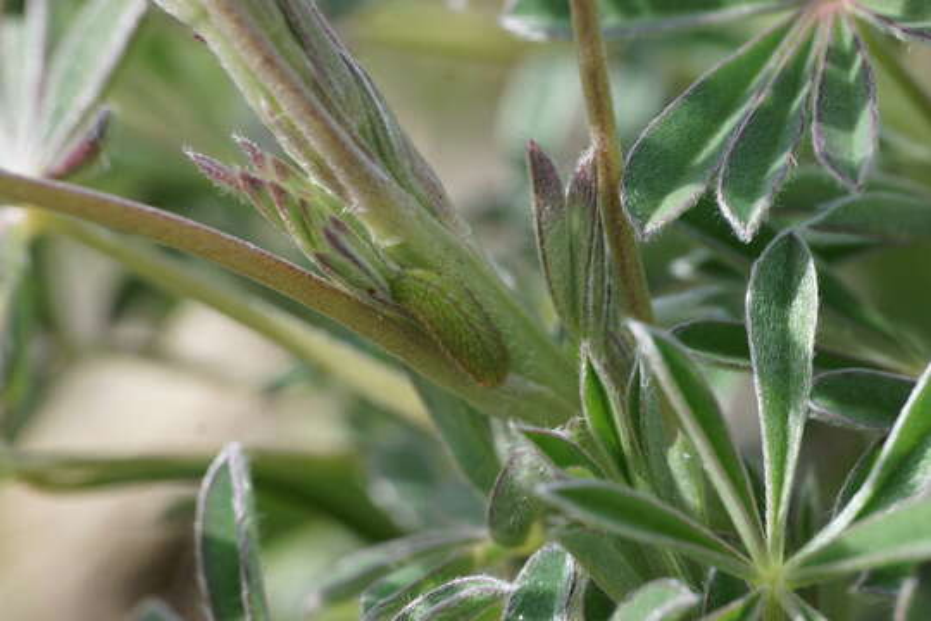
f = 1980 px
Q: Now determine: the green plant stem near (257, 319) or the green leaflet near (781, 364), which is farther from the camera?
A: the green plant stem
